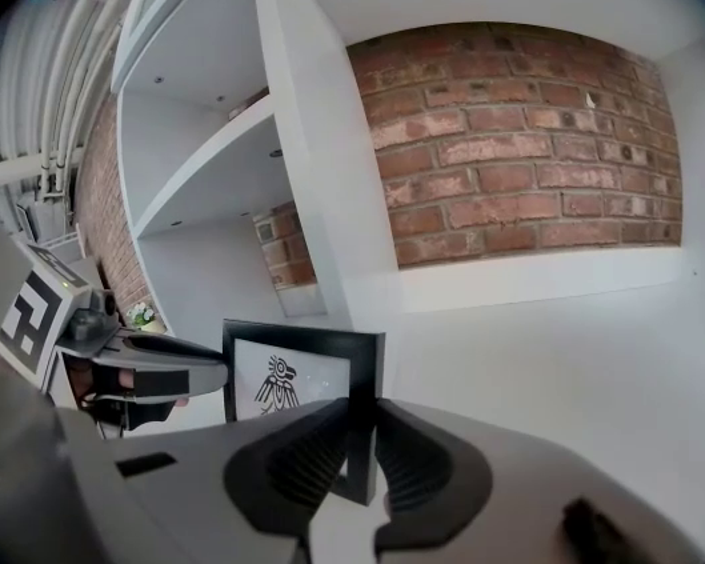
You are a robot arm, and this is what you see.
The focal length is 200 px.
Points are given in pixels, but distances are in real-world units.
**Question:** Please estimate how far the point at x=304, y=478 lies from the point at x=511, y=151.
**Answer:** 50.7 cm

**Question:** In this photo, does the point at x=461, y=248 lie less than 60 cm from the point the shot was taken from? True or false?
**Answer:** true

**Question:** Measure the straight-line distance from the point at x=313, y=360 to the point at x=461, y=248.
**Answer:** 36.7 cm

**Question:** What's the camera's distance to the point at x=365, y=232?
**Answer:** 17.8 cm

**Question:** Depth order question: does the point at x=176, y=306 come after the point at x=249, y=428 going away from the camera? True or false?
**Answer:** true

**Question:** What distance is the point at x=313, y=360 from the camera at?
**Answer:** 11.8 cm

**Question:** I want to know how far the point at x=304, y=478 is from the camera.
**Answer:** 5.8 cm

